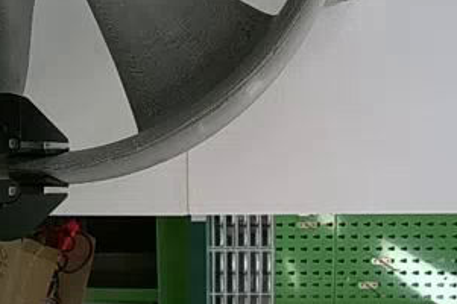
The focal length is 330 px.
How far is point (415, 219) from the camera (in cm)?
127.8
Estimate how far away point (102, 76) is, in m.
0.430
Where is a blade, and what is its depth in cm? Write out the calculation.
Location: (182, 31)
Edges: (112, 55), (241, 2)
Size in pixels = sqrt((241 - 112)**2 + (55 - 2)**2) = 139 px
Physical size ~ 6.8 cm
Depth = focal length * physical size / size in pixels = 330 * 6.8 / 139 = 16.1 cm
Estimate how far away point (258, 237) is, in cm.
117.3
